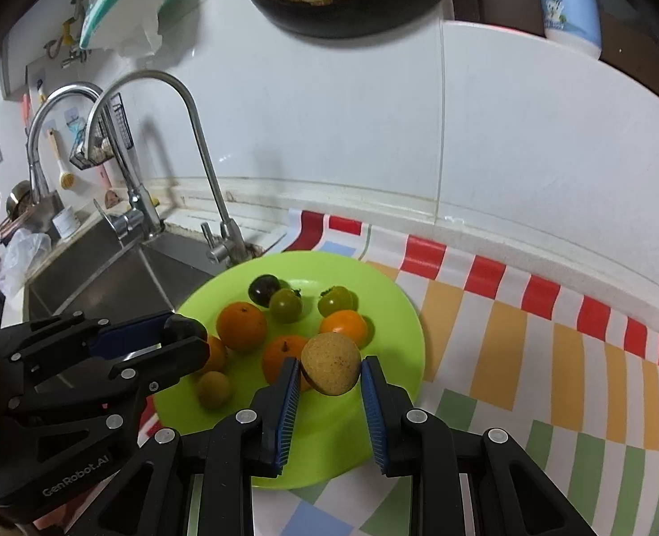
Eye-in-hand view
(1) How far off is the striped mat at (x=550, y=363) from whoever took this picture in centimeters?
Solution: 16.7
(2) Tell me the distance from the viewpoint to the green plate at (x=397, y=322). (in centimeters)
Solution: 20.5
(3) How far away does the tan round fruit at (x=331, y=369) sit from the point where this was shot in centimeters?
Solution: 10.8
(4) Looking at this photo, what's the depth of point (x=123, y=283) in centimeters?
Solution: 36.1
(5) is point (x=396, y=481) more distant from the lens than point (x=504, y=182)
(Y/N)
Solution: N
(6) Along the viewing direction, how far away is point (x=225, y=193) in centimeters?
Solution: 41.1
